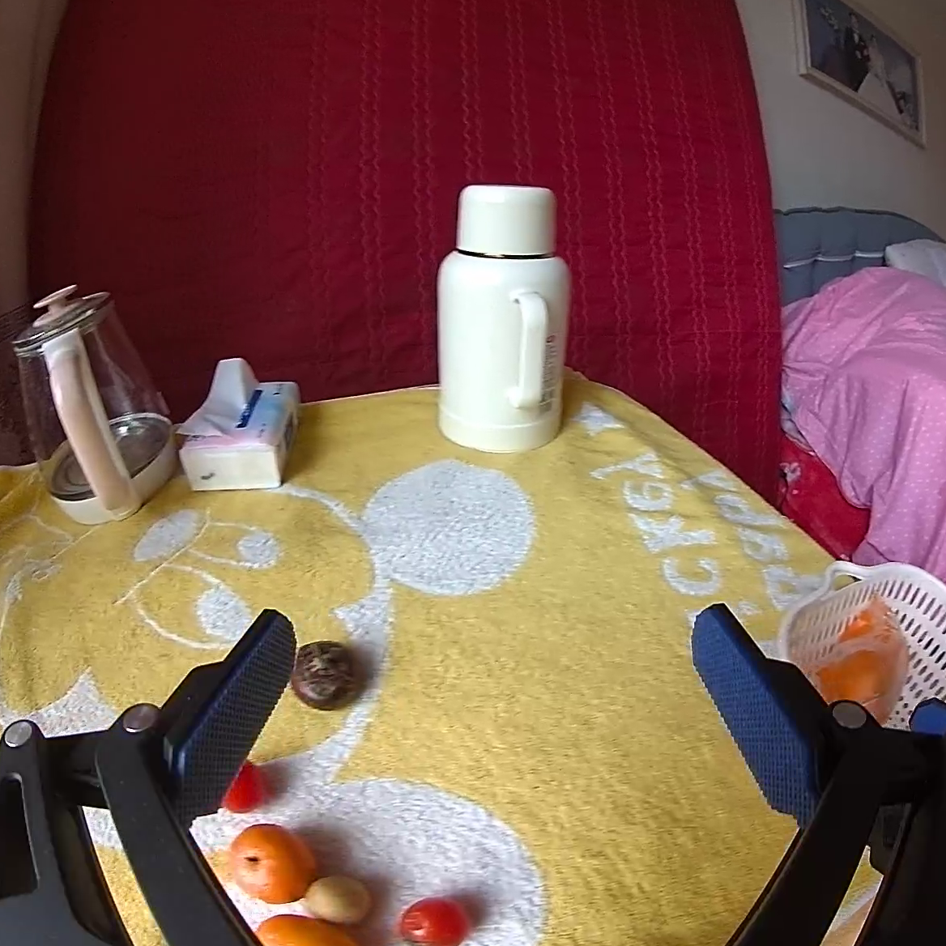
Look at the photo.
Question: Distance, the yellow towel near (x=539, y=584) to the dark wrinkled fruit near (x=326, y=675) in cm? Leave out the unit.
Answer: 15.5

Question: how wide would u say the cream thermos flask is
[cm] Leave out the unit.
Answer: 12.2

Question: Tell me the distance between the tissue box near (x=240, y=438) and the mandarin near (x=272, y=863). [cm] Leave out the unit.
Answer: 34.2

